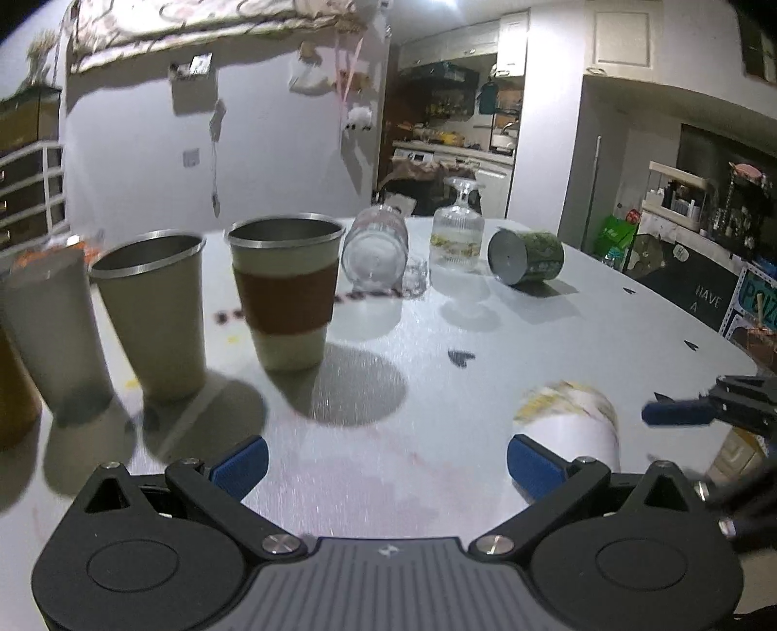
If something were placed exactly halfway between the brown-sleeved cup @ (284, 259) and the metal cup @ (149, 279), would it appear to the left of the brown-sleeved cup @ (284, 259)?
[A] yes
[B] no
[A] yes
If we keep only the pixel columns to the right of the brown-sleeved cup @ (284, 259)'s center, is the metal cup @ (149, 279)'s center kept?
[A] no
[B] yes
[A] no
